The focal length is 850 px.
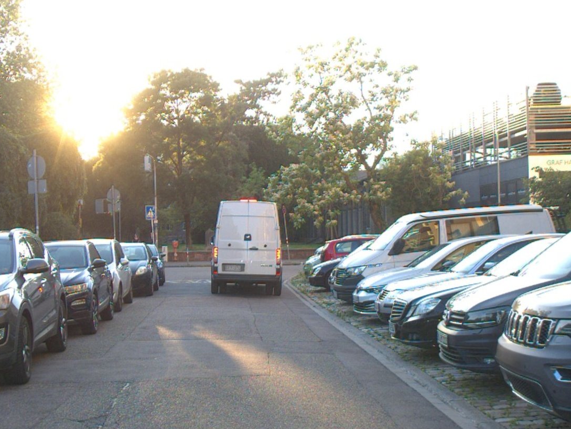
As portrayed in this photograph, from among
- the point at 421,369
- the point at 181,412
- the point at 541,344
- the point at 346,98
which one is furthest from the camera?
the point at 346,98

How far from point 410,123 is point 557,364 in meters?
44.6

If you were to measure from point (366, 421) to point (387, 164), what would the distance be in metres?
56.4

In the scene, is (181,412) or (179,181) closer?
(181,412)

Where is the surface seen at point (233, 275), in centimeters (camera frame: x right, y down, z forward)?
(-144, 160, 2328)

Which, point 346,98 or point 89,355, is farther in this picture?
point 346,98

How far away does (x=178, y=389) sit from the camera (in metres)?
8.49

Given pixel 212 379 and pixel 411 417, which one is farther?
pixel 212 379

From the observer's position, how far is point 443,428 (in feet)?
23.4

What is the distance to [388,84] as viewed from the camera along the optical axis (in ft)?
169

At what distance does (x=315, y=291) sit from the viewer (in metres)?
25.7

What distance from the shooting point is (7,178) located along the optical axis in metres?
30.1

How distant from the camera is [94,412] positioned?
7460 millimetres

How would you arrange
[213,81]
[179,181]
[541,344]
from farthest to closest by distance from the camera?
[213,81] → [179,181] → [541,344]

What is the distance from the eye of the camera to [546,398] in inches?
248

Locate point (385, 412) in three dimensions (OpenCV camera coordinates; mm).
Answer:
(888, 1686, 7561)

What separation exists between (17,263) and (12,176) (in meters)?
21.7

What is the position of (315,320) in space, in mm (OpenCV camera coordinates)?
(584, 1977, 16531)

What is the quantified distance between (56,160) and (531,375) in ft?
91.1

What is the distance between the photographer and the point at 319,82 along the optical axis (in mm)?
51829

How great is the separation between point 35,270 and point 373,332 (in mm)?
6252

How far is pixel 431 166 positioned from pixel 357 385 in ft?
179

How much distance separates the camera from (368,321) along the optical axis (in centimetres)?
1598
